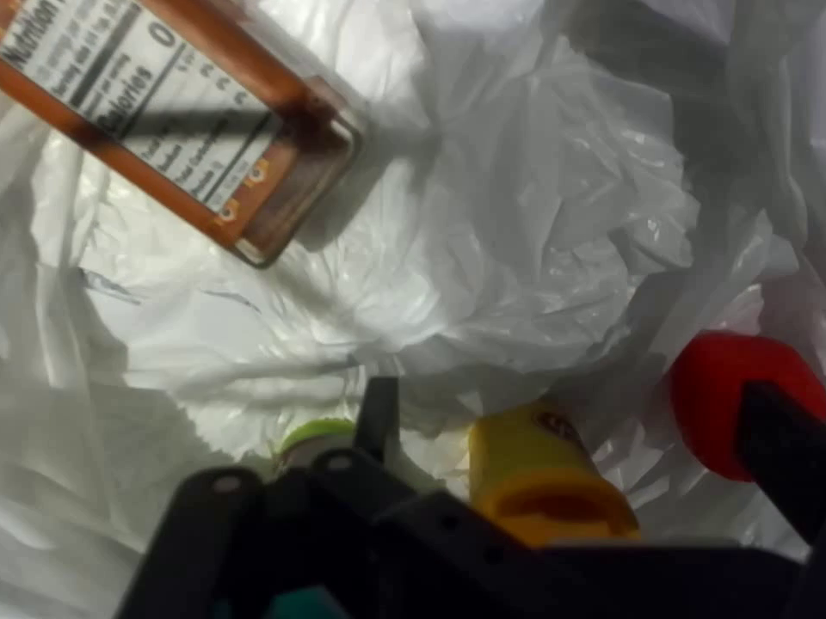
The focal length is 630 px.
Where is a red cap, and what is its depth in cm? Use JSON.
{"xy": [725, 359], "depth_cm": 18.7}
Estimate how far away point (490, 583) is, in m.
0.08
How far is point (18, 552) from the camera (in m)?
0.16
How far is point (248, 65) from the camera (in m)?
0.13
